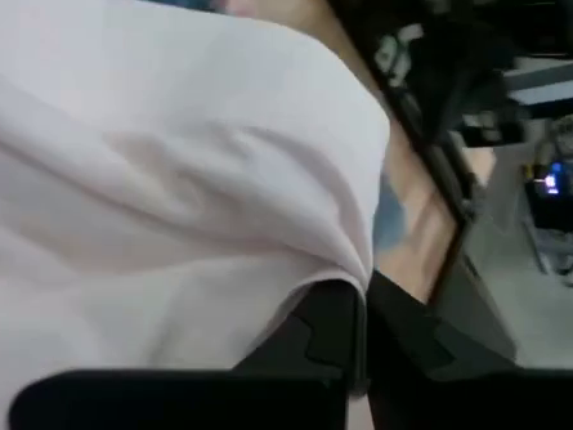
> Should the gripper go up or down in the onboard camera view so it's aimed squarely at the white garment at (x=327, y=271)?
Up
